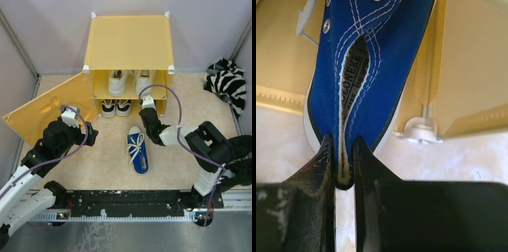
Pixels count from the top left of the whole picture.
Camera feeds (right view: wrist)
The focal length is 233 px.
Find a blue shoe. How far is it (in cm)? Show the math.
Position in the image: (392, 57)
Endpoints: (316, 61), (402, 90)
Apparent span = sqrt((402 - 316)**2 + (90 - 61)**2) = 91 px
Real span ~ 5.8 cm
Distance from the camera = focal length * real span / apparent span = 233 * 5.8 / 91 = 14.9 cm
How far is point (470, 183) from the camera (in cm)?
3.5
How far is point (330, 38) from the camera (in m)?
0.119
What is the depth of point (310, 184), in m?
0.077
